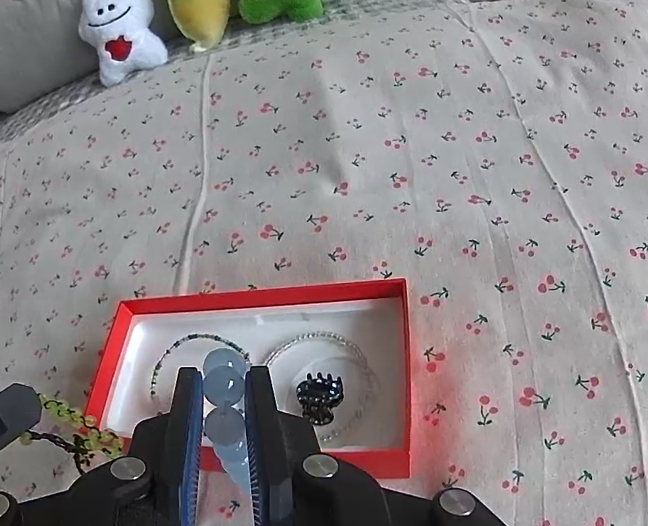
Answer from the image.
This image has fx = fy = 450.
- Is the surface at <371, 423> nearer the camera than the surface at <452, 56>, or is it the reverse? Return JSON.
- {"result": "surface at <371, 423>"}
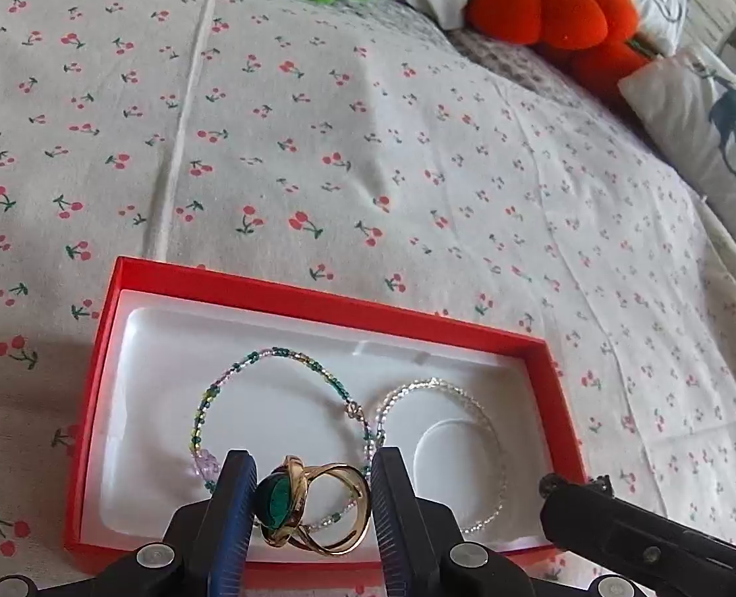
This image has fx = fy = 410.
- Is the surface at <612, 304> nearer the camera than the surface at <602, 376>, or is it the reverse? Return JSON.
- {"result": "surface at <602, 376>"}
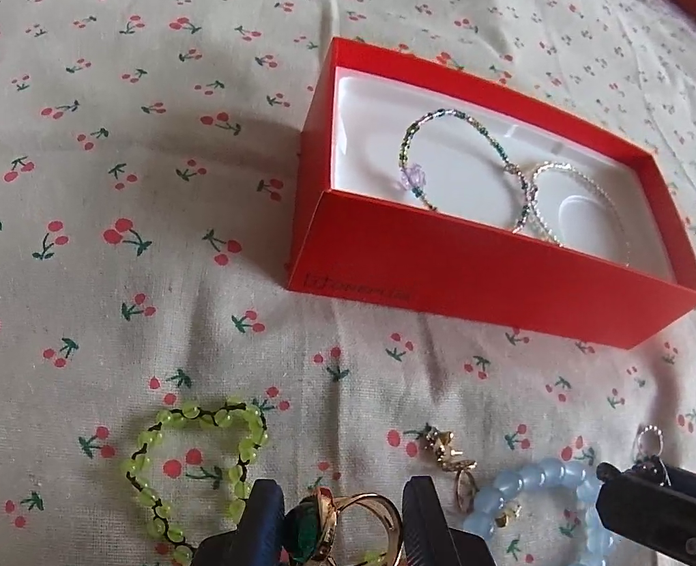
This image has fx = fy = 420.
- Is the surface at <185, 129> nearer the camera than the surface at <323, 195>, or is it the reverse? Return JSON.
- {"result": "surface at <323, 195>"}
